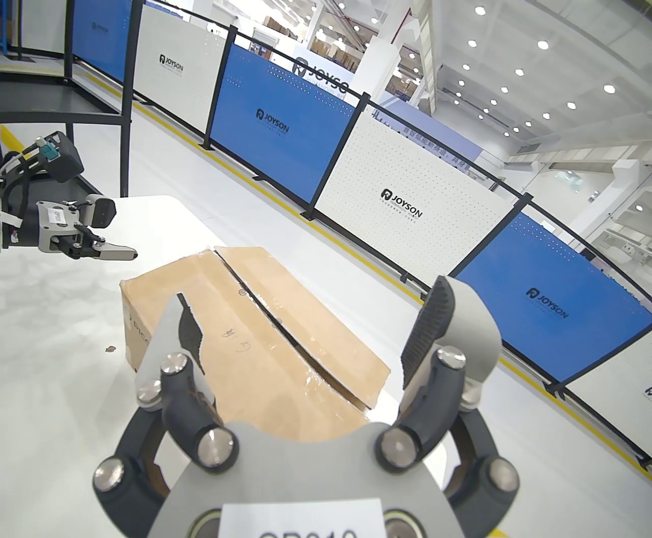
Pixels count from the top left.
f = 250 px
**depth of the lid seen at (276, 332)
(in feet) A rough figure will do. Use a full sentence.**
Along the camera's viewing axis, the lid seen at (276, 332) is 1 ft out.

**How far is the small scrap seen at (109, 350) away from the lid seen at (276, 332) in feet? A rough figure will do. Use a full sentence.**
A string stretched from the small scrap seen at (109, 350) to the lid seen at (276, 332) would measure 1 ft.

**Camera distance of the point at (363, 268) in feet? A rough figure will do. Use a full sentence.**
The z-distance from the camera to the point at (363, 268) is 7 ft.

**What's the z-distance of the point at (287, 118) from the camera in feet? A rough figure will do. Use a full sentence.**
The estimated depth of the point at (287, 118) from the camera is 7 ft.

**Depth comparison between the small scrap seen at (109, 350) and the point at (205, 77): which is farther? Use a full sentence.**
Of the small scrap seen at (109, 350) and the point at (205, 77), the more remote from the camera is the point at (205, 77).

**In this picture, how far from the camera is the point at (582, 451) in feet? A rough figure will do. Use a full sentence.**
The camera is separated from the point at (582, 451) by 5 ft.

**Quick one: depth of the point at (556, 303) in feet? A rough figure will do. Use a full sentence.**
Along the camera's viewing axis, the point at (556, 303) is 6 ft out.

